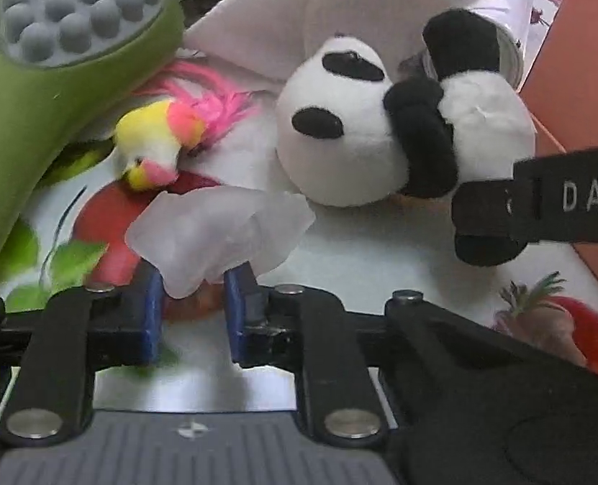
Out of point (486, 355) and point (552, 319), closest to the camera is point (486, 355).
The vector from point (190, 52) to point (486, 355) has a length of 9 inches.
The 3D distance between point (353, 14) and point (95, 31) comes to 4 inches.
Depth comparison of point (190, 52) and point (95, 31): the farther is point (190, 52).
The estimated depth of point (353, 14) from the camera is 8 inches.
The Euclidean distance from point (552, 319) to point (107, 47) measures 9 inches.
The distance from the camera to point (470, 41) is 9 inches.
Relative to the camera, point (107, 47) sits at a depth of 8 inches.
